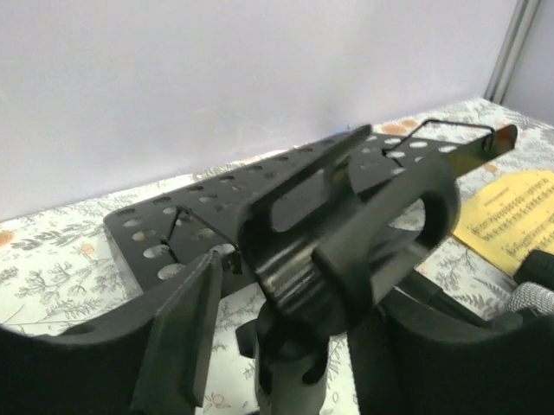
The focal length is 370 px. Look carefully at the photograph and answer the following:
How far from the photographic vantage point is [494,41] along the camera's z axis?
2.236ft

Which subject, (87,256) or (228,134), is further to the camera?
(228,134)

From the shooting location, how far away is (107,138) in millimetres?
447

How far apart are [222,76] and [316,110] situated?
0.164 m

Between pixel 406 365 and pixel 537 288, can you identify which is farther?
pixel 537 288

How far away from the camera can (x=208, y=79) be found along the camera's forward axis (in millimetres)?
465

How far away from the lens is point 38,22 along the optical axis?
35.4 cm

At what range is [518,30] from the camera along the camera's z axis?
672 millimetres

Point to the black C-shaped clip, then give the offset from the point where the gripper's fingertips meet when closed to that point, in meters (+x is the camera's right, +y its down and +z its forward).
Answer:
[364, 234], offset (0.020, -0.014, -0.065)

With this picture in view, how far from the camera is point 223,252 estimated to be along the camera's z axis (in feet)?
0.767

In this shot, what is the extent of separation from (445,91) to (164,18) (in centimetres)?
52.3

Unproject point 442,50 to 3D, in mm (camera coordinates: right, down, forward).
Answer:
(283, -268, 630)

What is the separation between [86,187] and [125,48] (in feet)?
0.579

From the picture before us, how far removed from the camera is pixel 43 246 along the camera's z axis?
1.328 feet

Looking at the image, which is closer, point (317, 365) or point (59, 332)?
point (317, 365)

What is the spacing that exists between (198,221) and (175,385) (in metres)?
0.286

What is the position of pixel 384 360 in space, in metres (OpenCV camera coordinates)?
(0.025, 0.035, 0.084)

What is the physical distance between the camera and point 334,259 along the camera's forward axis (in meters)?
0.080
